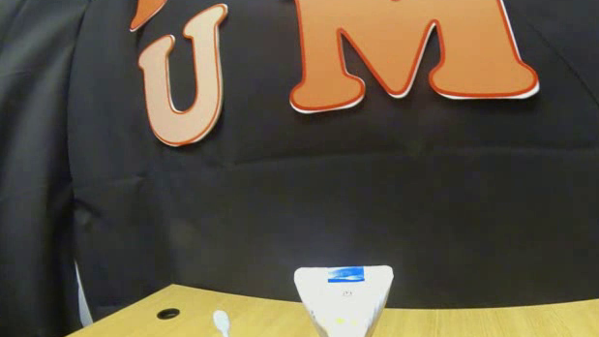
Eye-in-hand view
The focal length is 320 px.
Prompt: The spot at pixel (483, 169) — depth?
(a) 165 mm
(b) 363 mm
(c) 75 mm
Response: b

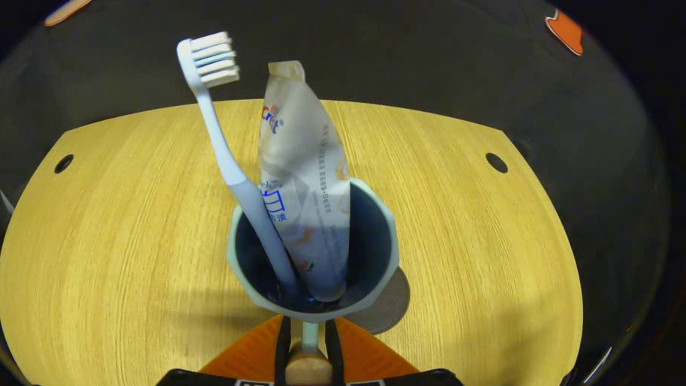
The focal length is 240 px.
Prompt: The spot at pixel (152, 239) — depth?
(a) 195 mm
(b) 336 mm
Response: a

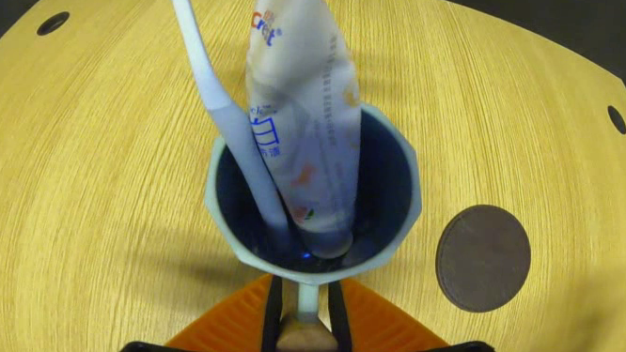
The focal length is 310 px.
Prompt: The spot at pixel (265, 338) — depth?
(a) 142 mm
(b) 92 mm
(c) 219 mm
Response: b

